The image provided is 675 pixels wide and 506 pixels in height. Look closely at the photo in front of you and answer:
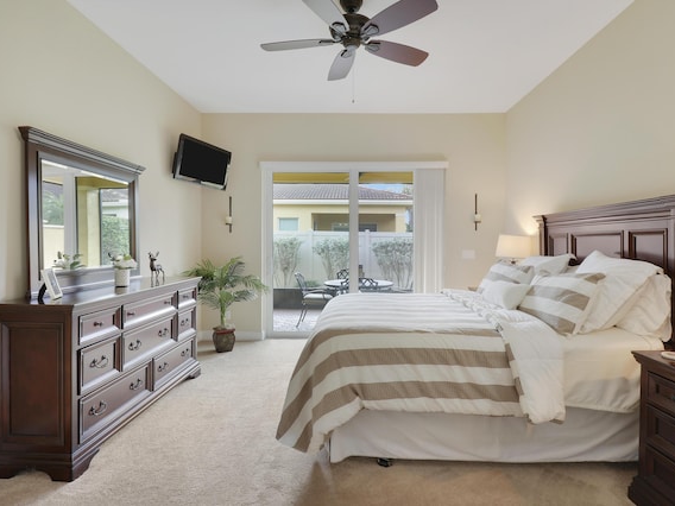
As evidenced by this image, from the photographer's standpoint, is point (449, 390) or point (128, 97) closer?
point (449, 390)

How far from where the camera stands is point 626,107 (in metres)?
2.49

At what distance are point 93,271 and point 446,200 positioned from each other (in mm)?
3876

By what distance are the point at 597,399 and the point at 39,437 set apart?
310 cm

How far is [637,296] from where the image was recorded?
6.67 feet

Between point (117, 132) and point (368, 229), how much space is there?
2974 mm

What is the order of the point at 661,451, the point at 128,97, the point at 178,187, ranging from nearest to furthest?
the point at 661,451 < the point at 128,97 < the point at 178,187

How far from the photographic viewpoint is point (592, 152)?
285 cm

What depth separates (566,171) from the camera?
3.22m

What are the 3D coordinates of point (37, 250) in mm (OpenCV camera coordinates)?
(-1896, -19, 2256)

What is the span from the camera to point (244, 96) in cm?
412

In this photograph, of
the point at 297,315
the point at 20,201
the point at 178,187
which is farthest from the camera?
the point at 297,315

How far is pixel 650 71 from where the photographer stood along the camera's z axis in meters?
2.28

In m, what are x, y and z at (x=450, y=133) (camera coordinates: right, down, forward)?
(1.50, -1.57, 4.50)

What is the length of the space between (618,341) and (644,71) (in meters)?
1.89

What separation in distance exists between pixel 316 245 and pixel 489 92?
281 cm

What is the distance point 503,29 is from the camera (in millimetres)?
2722

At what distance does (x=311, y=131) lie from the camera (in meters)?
4.61

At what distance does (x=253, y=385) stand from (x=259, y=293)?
1.63m

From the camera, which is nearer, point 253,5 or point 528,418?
point 528,418

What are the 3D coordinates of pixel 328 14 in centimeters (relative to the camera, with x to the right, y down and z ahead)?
(-5, -150, 218)

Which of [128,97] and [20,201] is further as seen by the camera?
[128,97]

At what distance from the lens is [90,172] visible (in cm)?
274
